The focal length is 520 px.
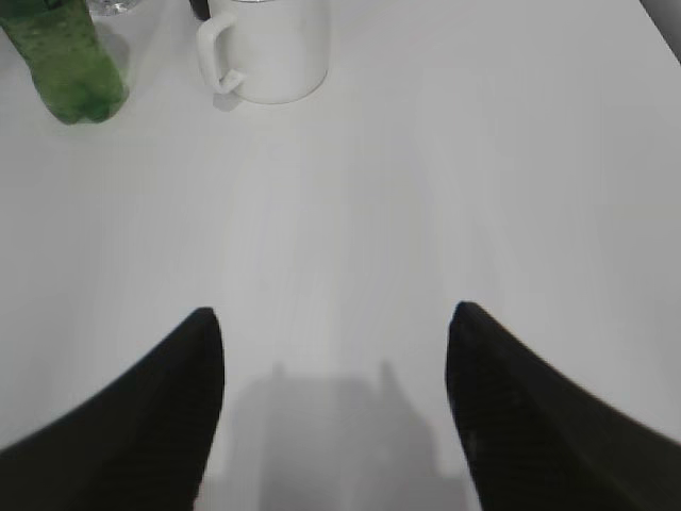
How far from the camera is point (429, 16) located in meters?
0.46

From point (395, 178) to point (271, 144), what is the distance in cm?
9.2

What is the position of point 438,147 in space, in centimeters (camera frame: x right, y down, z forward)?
(6.7, -6.2, 36.4)

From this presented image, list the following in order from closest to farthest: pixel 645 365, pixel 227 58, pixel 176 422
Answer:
pixel 176 422, pixel 645 365, pixel 227 58

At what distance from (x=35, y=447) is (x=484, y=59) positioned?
41.8 cm

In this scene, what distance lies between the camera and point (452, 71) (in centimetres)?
41.0

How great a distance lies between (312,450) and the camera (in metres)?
0.25

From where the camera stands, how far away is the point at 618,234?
0.32 m

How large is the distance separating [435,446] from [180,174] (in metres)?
0.23

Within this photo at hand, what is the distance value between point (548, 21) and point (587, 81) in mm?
79

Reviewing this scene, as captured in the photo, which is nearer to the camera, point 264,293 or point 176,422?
point 176,422

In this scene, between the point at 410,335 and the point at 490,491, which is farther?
the point at 410,335

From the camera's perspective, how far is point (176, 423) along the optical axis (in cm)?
8.9

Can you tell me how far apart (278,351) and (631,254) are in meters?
0.21

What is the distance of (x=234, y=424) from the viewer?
259mm

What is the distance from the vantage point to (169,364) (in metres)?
0.09

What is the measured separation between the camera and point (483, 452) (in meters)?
0.10

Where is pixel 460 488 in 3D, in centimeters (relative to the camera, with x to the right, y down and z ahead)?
(5.4, 11.5, 24.0)

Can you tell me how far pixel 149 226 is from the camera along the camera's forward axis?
1.085ft

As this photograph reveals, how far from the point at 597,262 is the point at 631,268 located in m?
0.02

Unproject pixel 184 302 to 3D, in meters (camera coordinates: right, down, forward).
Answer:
(-0.090, 0.038, 0.299)

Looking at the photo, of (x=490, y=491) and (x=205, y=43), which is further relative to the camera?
(x=205, y=43)

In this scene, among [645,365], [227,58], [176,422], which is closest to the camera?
[176,422]
